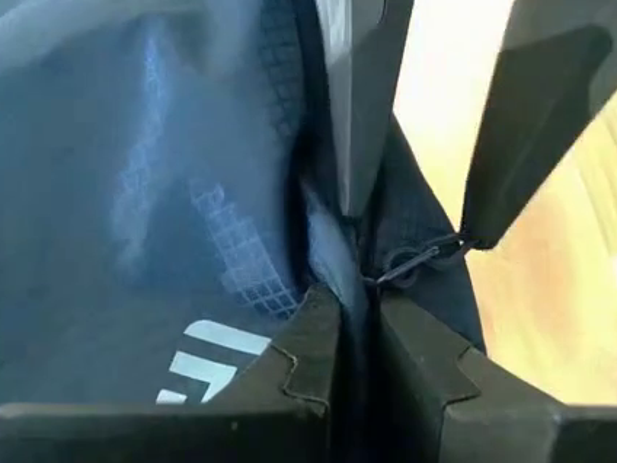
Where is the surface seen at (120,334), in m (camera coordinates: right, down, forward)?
(-0.054, 0.030, 0.136)

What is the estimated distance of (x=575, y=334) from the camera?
168 mm

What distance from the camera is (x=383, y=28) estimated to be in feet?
0.32

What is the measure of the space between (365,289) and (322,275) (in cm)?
1.1

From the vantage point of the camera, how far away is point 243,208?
0.397 feet

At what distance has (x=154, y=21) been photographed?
5.13 inches

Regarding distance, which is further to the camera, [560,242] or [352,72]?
[560,242]

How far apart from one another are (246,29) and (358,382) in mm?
90

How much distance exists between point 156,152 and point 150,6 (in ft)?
0.14

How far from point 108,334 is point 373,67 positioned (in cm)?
10.4

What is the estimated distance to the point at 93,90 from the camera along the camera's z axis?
0.454ft

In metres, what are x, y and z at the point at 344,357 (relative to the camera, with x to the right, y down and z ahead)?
(0.007, 0.025, 0.093)

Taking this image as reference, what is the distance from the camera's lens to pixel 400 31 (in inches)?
3.90

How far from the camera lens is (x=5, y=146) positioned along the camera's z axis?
5.61 inches

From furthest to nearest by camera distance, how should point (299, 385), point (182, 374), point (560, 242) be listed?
point (560, 242), point (182, 374), point (299, 385)

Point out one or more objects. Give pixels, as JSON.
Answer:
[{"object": "zipper cord", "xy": [425, 256]}]

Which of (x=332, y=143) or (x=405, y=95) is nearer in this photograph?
(x=332, y=143)

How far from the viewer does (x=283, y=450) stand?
0.115 ft
